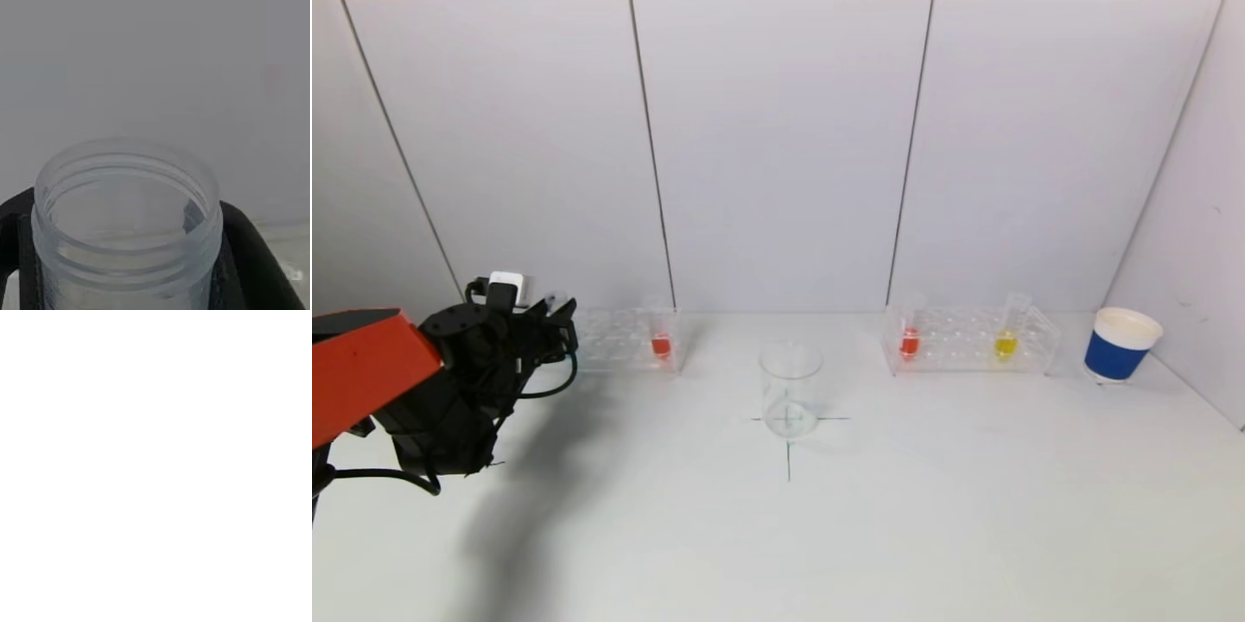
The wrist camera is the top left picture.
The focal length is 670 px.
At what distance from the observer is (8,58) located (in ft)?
0.810

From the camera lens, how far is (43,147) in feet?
0.878

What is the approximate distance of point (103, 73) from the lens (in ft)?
0.841

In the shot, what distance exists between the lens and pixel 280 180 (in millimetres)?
294

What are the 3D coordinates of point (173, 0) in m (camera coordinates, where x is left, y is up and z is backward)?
(-0.005, 0.054, -0.247)

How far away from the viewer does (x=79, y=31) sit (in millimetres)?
247

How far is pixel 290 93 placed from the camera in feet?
0.898

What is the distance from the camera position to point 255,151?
285 millimetres

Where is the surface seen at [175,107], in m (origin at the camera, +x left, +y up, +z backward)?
(-0.007, 0.018, -0.268)

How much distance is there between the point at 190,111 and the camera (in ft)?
0.888

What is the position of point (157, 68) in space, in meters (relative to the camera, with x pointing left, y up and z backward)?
(0.000, 0.032, -0.259)

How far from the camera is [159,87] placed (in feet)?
0.863
